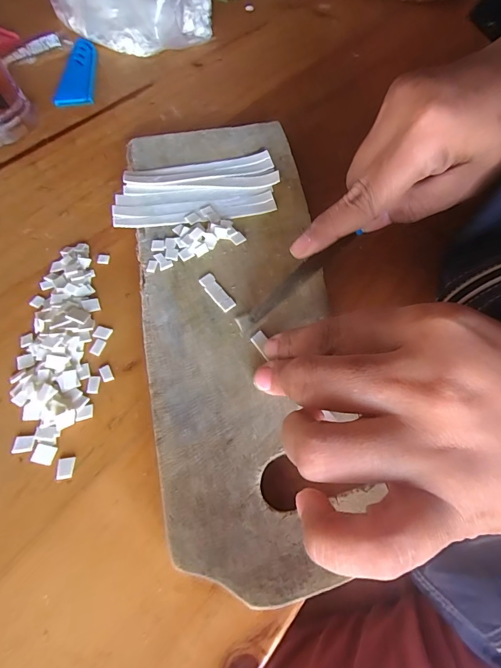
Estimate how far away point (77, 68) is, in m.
0.310
